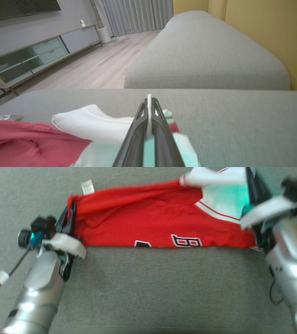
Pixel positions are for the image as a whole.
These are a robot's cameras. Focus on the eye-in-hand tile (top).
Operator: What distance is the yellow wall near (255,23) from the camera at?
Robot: Close to 52.4 centimeters.
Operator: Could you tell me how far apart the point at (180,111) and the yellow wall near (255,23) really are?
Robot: Around 67.6 centimeters.
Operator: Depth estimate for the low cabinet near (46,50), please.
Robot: Its depth is about 166.3 centimeters.
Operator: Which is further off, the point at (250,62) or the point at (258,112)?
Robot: The point at (250,62) sits farther back.
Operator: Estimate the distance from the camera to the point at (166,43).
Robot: Somewhere near 59.9 centimeters.
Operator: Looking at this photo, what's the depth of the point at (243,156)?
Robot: Roughly 12.1 centimeters from the viewpoint.
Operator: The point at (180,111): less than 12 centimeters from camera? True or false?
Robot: False
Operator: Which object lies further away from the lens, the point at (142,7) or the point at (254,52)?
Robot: The point at (142,7) is more distant.
